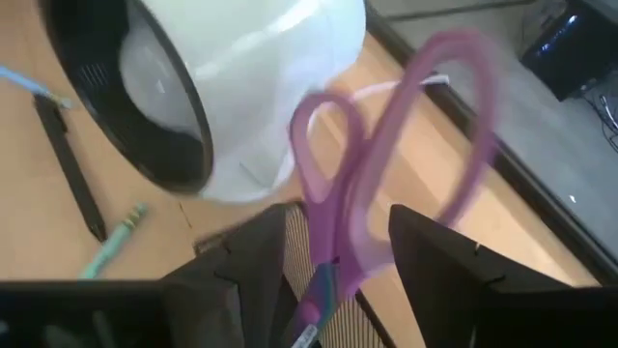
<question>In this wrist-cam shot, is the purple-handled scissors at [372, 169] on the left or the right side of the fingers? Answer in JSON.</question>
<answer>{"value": "right"}</answer>
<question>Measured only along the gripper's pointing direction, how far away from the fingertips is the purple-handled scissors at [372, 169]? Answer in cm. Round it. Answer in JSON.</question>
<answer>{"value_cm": 1}</answer>
